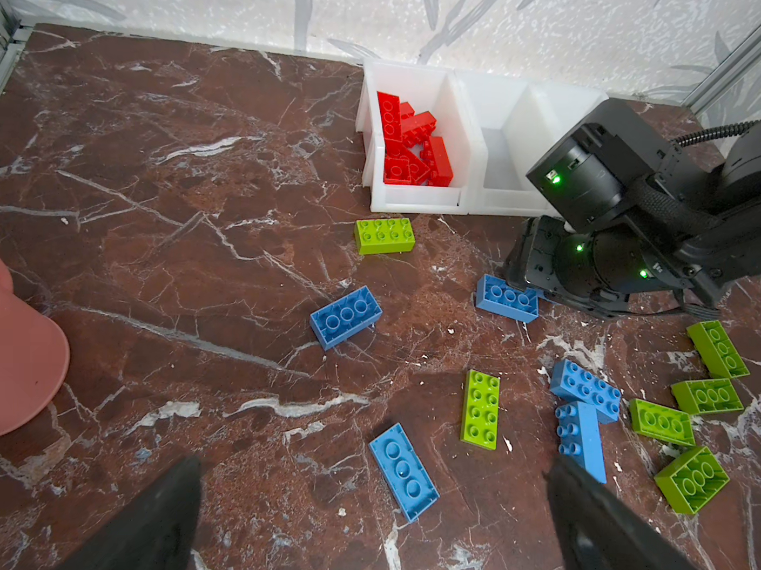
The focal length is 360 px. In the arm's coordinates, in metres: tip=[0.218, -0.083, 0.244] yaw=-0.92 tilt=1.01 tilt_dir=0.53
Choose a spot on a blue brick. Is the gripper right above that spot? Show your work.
Blue brick: at (402, 469)
Spot straight below the gripper: (310, 495)
Offset right in the picture: about 0.077 m
Offset up in the picture: about 0.018 m
Picture right, in the arm's axes = (cos(yaw), sin(yaw)) = (cos(-0.92), sin(-0.92)) = (0.606, -0.796)
Picture up, in the arm's axes = (-sin(yaw), cos(yaw)) = (0.796, 0.606)
Move = offset right * picture right + offset up * picture up = 0.077 * (0.606, -0.796) + 0.018 * (0.796, 0.606) = (0.061, -0.050) m
Goal = tip + move = (0.218, -0.083) + (0.061, -0.050) = (0.279, -0.133) m
Distance to move = sqrt(0.061^2 + (-0.050)^2) = 0.079 m
Lined up (within 0.02 m)? 0.079 >= 0.02, so no
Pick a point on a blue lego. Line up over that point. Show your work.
Blue lego: at (576, 386)
Spot straight below the gripper: (310, 495)
Offset right in the picture: about 0.260 m
Offset up in the picture: about 0.090 m
Picture right, in the arm's axes = (cos(yaw), sin(yaw)) = (cos(-0.92), sin(-0.92)) = (0.606, -0.796)
Picture up, in the arm's axes = (-sin(yaw), cos(yaw)) = (0.796, 0.606)
Move = offset right * picture right + offset up * picture up = 0.260 * (0.606, -0.796) + 0.090 * (0.796, 0.606) = (0.229, -0.152) m
Goal = tip + move = (0.218, -0.083) + (0.229, -0.152) = (0.447, -0.235) m
Distance to move = sqrt(0.229^2 + (-0.152)^2) = 0.275 m
Lined up before the move (within 0.02 m)? 0.275 >= 0.02, so no
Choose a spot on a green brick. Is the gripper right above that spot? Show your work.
Green brick: at (694, 478)
Spot straight below the gripper: (310, 495)
Offset right in the picture: about 0.372 m
Offset up in the picture: about 0.012 m
Picture right, in the arm's axes = (cos(yaw), sin(yaw)) = (cos(-0.92), sin(-0.92)) = (0.606, -0.796)
Picture up, in the arm's axes = (-sin(yaw), cos(yaw)) = (0.796, 0.606)
Move = offset right * picture right + offset up * picture up = 0.372 * (0.606, -0.796) + 0.012 * (0.796, 0.606) = (0.235, -0.289) m
Goal = tip + move = (0.218, -0.083) + (0.235, -0.289) = (0.453, -0.372) m
Distance to move = sqrt(0.235^2 + (-0.289)^2) = 0.372 m
Lined up (within 0.02 m)? 0.372 >= 0.02, so no
